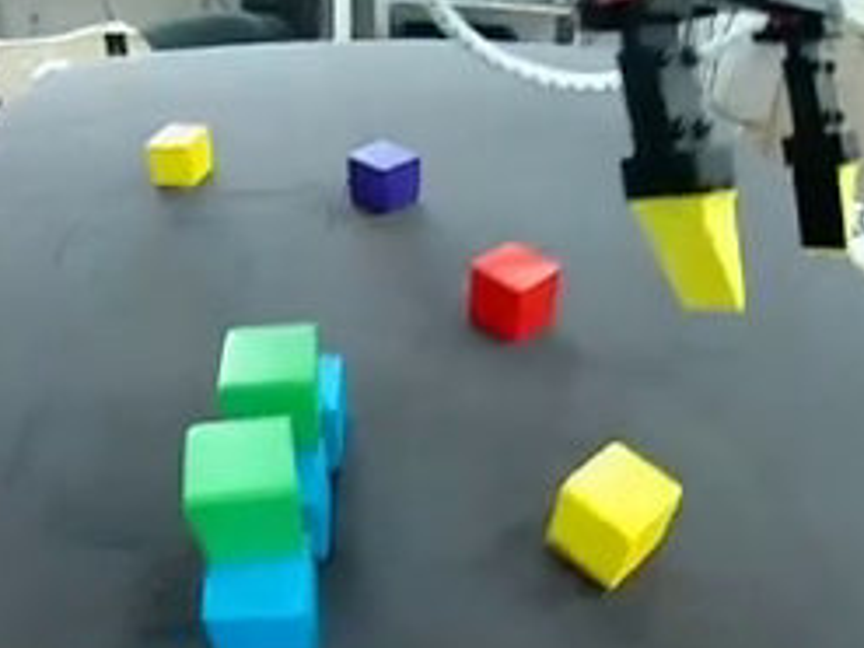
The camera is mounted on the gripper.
If a torch held at the camera lights two identical objects, which ends up lit more weakly, the purple cube at column 383, row 173 or the yellow cube at column 620, row 499?
[1] the purple cube
[2] the yellow cube
1
If you stood in front of the camera looking at it, would the yellow cube at column 620, row 499 be on your right?
[1] yes
[2] no
2
Suppose the red cube at column 512, row 285 got nudged directly away from the green cube at column 243, row 471. Would it move to the left or right in the image?
[1] right
[2] left
1
If the image is covered over from the bottom upward, is the purple cube at column 383, row 173 hidden before the red cube at column 512, row 285?
[1] no
[2] yes
1
Which side of the red cube at column 512, row 285 would I tap, left or right as seen in the image, to move it closer to the green cube at column 243, row 471?
[1] right
[2] left
1
If this photo were rotated 180 degrees, which would then sit nearer the bottom edge, the purple cube at column 383, row 173 or the red cube at column 512, row 285?
[1] the red cube
[2] the purple cube
2
